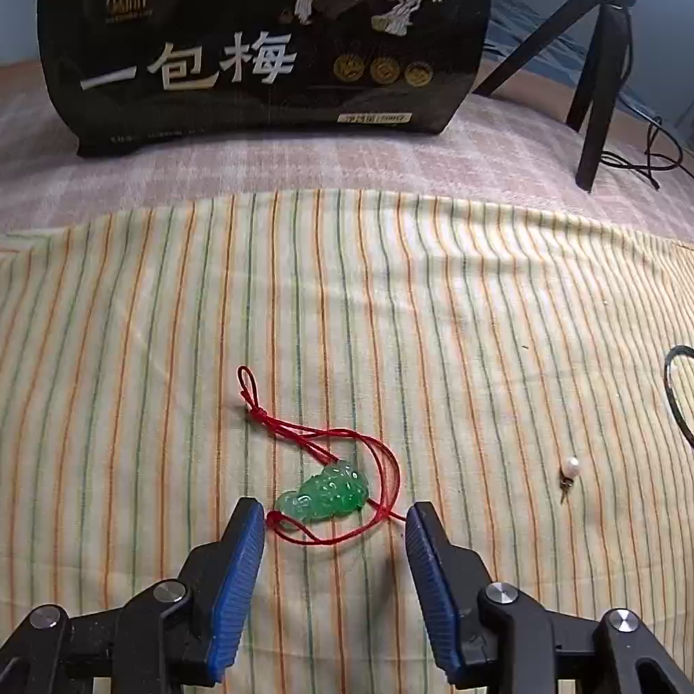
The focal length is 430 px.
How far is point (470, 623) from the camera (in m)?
0.068
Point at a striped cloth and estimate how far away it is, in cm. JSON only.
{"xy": [16, 424], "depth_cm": 12.3}
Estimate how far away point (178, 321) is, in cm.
14.8
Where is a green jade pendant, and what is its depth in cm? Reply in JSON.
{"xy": [338, 489], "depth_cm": 13.5}
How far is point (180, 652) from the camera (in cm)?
6.2
